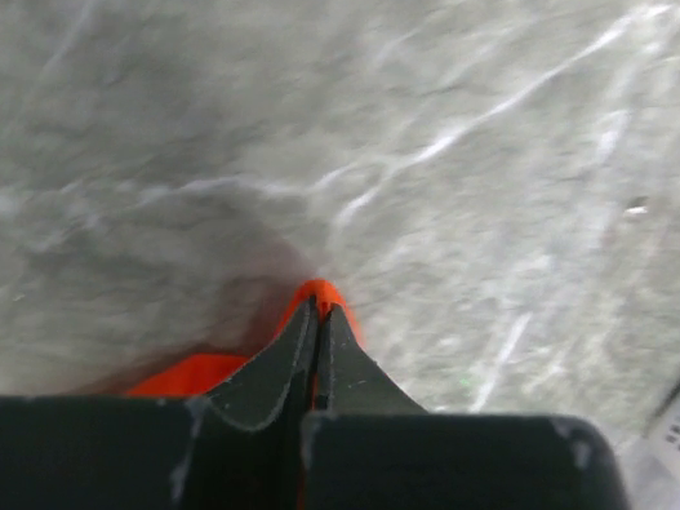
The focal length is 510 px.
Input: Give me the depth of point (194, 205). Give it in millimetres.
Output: ~143 millimetres
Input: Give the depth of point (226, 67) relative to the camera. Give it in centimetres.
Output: ~13.1 centimetres
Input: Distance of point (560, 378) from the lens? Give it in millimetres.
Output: ~323 millimetres
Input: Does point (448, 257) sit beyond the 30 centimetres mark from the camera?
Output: No
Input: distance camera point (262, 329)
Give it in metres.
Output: ~0.176 metres
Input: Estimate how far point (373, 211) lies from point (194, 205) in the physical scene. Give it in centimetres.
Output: ~6.4 centimetres
